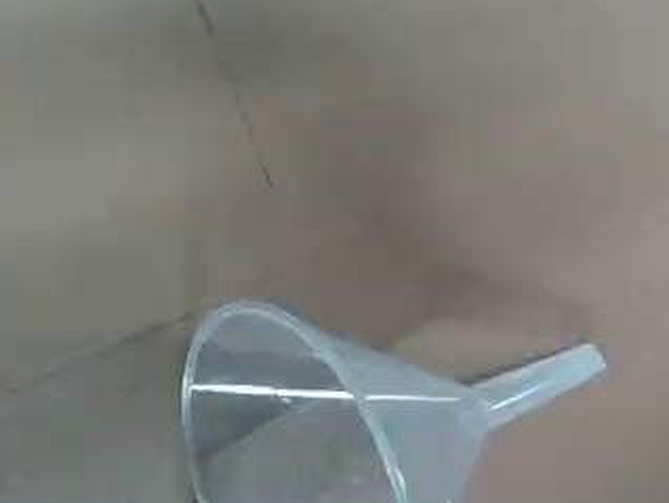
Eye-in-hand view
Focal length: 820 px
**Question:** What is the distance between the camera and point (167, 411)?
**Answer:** Depth: 21.8 centimeters.

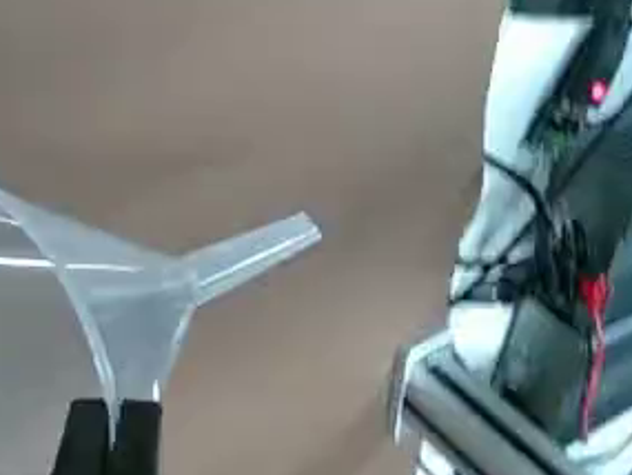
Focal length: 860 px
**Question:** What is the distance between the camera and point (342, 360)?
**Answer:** Depth: 52.5 centimeters.

